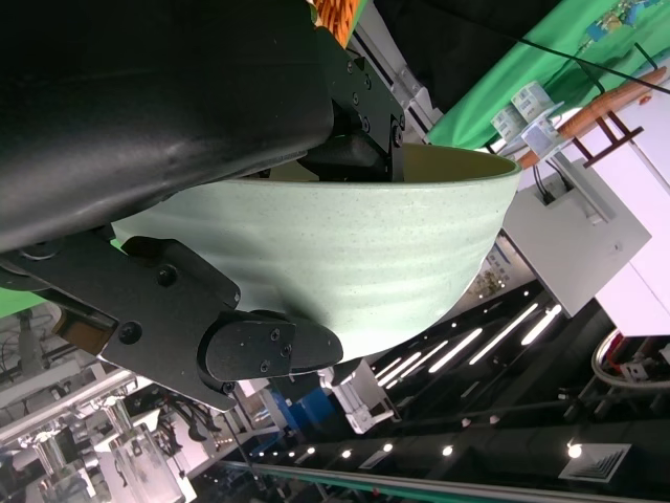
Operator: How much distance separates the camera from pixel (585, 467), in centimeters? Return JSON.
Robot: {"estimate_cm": 364.3}
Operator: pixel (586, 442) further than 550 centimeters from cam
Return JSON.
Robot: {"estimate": false}
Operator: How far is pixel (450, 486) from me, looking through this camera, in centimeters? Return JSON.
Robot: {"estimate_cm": 414.1}
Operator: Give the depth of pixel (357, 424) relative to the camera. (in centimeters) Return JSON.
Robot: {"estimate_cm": 258.9}
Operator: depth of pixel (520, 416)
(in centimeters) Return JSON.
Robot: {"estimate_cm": 487.6}
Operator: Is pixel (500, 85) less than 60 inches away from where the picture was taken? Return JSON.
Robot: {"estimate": true}
